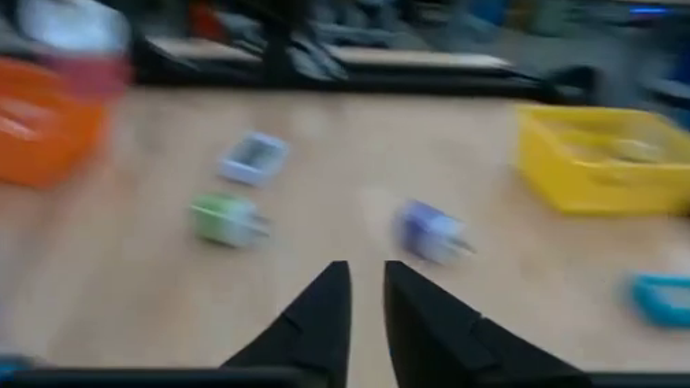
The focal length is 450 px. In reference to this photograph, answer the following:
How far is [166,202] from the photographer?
35.0 centimetres

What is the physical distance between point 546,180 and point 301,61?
318mm

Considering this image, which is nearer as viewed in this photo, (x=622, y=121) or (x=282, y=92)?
(x=622, y=121)

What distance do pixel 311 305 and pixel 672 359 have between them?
11.90 inches

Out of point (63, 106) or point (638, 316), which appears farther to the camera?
point (63, 106)

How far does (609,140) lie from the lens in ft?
1.538

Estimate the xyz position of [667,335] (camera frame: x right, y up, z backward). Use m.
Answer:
(0.210, -0.092, -0.296)

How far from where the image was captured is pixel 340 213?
36.5 cm

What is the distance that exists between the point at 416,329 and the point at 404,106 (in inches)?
19.97

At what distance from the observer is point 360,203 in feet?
1.250

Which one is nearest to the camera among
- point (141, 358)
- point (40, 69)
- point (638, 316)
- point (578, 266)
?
point (141, 358)

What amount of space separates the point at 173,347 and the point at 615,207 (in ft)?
1.227

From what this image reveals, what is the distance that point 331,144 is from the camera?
461 millimetres

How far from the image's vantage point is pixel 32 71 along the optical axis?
0.408 meters

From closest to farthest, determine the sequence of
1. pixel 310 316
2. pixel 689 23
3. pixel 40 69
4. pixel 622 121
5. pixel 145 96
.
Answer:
pixel 310 316, pixel 40 69, pixel 622 121, pixel 145 96, pixel 689 23

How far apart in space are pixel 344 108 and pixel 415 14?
129.24 inches

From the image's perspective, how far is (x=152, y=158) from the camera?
400mm

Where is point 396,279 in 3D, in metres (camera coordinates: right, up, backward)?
(0.011, -0.018, -0.094)

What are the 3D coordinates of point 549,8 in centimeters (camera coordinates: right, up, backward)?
(157.3, 142.4, -350.4)

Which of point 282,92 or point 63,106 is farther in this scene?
point 282,92

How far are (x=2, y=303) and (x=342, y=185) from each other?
0.858ft

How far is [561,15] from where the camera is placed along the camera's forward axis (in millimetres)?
3546

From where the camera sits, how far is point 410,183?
16.32 inches
